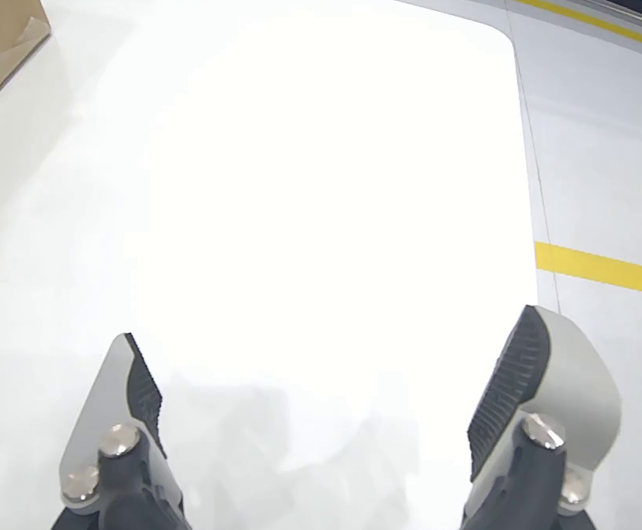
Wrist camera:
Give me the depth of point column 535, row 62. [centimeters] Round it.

166

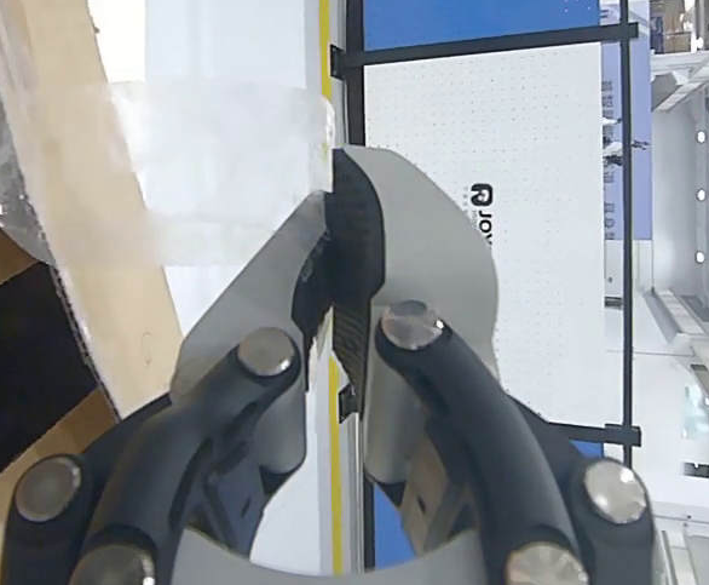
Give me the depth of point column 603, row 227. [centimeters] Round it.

219

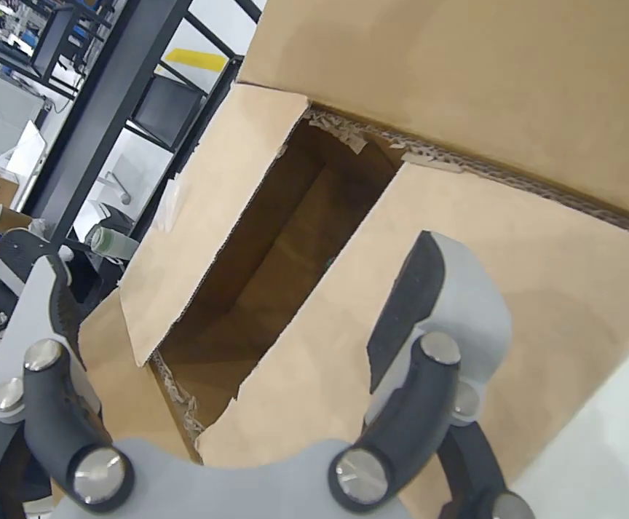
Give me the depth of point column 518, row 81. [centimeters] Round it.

16

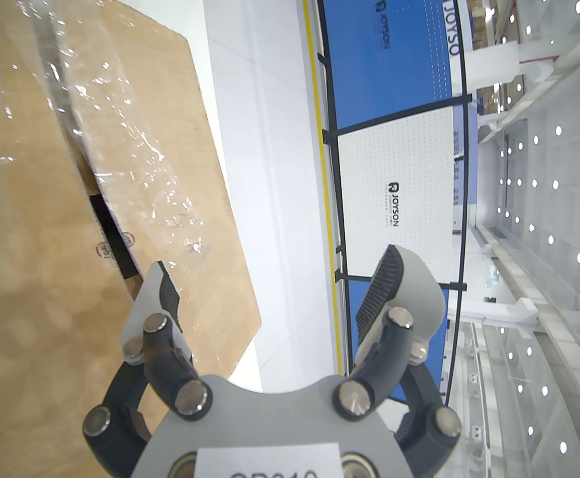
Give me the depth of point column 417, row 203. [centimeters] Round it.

191

